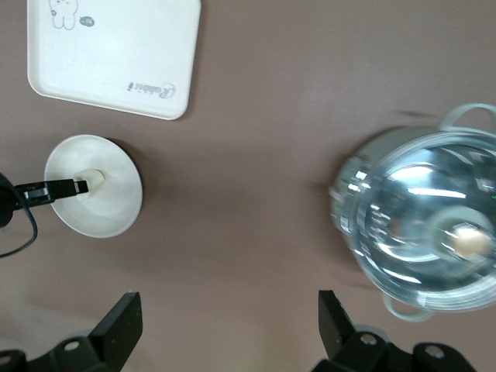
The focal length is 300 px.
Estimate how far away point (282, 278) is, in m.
0.578
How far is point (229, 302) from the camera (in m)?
0.605
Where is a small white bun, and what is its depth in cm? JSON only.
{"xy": [95, 180], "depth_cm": 57.3}
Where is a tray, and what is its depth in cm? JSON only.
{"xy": [109, 63], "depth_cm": 52.9}
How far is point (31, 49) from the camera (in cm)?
53.9
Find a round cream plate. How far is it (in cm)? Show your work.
Location: (117, 208)
Opposite edges: (81, 135), (108, 237)
Apparent size = sqrt((108 - 81)**2 + (237 - 135)**2) = 106 px
True size ~ 20.0 cm
Depth = focal length * true size / apparent size = 300 * 20.0 / 106 = 56.6 cm
